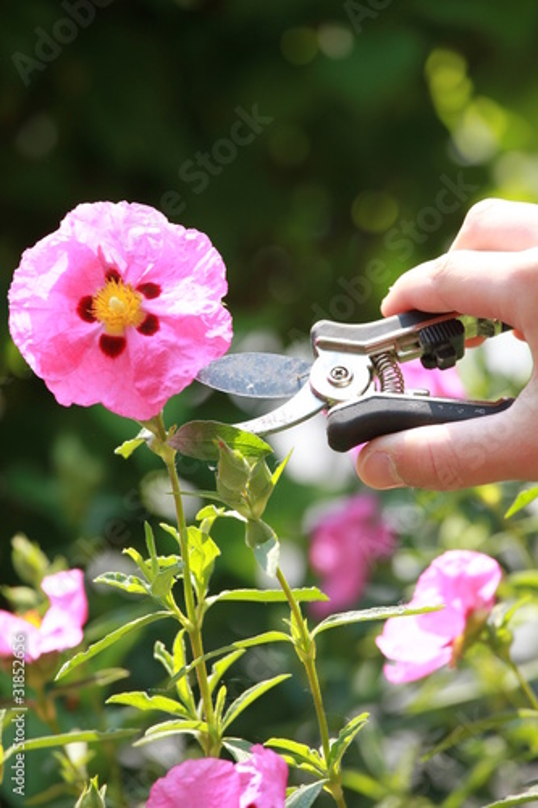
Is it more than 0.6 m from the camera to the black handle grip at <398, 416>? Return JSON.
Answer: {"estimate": true}
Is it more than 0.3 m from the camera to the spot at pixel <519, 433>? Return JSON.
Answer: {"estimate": true}
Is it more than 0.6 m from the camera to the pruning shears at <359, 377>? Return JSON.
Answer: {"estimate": true}
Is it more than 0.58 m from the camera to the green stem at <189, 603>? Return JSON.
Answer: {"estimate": true}
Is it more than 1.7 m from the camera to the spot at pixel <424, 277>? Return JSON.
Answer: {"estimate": false}
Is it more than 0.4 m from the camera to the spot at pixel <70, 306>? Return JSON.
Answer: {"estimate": true}
